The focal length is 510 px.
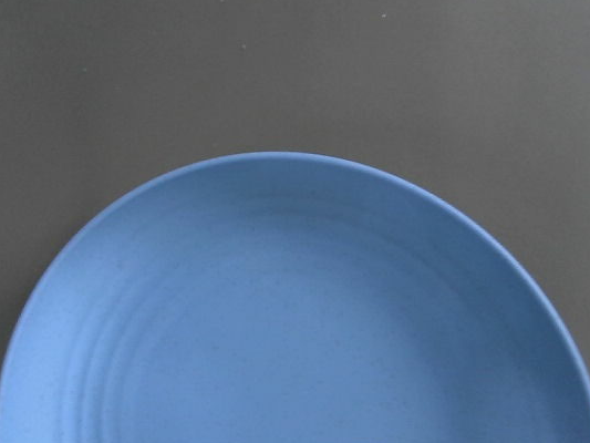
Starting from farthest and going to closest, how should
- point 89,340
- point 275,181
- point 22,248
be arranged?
point 22,248, point 89,340, point 275,181

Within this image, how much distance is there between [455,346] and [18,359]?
0.172 metres

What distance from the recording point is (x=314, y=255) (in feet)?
0.687

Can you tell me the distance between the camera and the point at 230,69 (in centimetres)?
22.4

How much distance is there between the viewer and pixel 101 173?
23.6 centimetres

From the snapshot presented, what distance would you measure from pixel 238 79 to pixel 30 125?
10.3 centimetres

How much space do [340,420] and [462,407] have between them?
0.048 metres

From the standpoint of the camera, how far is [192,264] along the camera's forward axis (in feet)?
0.713

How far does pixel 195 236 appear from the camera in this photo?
213 millimetres

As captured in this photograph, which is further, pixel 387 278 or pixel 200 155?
pixel 200 155

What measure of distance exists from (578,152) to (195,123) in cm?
15.8

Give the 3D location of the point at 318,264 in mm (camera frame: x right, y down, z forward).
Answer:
(10, 17, 209)

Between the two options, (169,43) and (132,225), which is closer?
(132,225)

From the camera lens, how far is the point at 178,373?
22.1cm

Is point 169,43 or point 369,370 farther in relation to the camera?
point 169,43

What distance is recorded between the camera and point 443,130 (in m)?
0.204

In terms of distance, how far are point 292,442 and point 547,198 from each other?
141mm

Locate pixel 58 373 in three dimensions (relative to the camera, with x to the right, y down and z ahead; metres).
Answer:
(-0.098, 0.063, 0.215)

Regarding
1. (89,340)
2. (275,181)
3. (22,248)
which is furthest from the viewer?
(22,248)

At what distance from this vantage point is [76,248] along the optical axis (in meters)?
0.201

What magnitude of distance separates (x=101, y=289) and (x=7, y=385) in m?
0.052

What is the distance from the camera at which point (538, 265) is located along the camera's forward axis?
0.640 feet

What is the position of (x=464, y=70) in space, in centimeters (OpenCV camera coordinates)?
(6.8, -6.1, 20.3)
